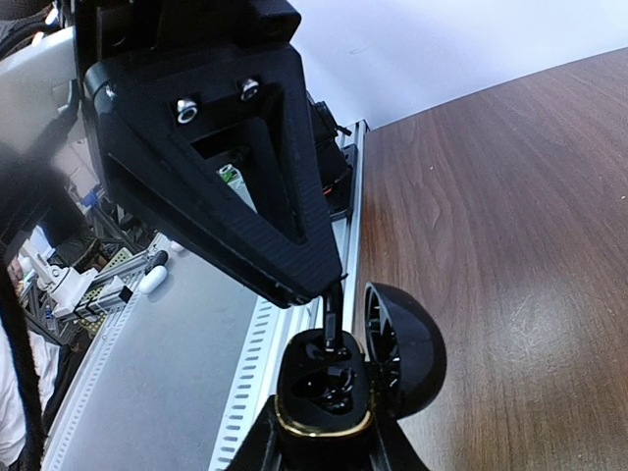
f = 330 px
Input: Estimate how far from the lens the spot at (204, 358) is.
Output: 36.1 cm.
Input: Report the depth value at the spot at (123, 264).
Output: The spot at (123, 264) sits about 71.9 cm away.
Input: Depth to the spot at (534, 445), please.
Output: Somewhere near 14.6 cm.
Input: How much more depth does the spot at (187, 311) have than the spot at (438, 302)?
Output: By about 18.7 cm.
Input: what is distance of the spot at (537, 455) to the camera
Output: 14.0 cm or so.
Input: Looking at this photo, what's the depth of the spot at (552, 186)?
Output: I'd estimate 28.3 cm.
Input: I need the actual distance from the spot at (552, 186) to the spot at (534, 445), not the on-screen one.
Output: That's roughly 25.1 cm.
